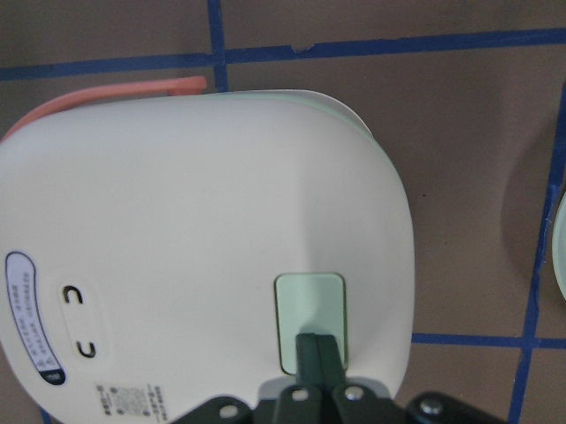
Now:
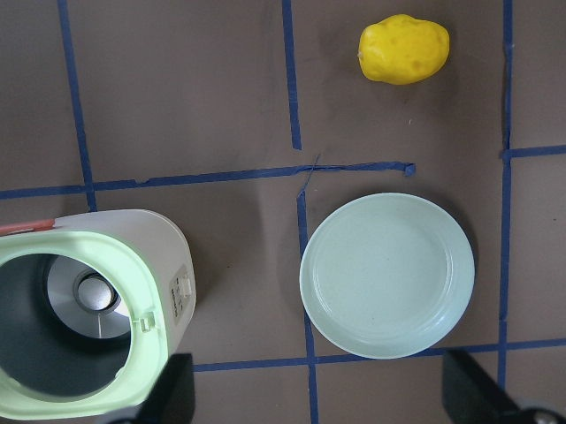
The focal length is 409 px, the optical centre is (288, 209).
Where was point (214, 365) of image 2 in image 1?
hidden
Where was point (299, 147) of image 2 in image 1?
out of view
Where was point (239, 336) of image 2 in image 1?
[423, 299]
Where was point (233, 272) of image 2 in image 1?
[431, 204]
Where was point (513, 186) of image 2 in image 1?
out of view
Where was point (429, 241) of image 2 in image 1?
out of view
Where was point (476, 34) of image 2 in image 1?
out of view
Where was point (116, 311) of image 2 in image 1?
hidden
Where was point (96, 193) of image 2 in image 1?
[230, 66]
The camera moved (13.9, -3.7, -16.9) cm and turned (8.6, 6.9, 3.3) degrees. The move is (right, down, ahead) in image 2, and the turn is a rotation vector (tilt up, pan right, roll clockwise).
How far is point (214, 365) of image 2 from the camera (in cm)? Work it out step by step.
Same point in image 1: hidden, so can't triangulate
Depth ~ 51.5 cm
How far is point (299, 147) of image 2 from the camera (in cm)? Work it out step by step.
Same point in image 1: out of view, so can't triangulate
Depth ~ 46.6 cm
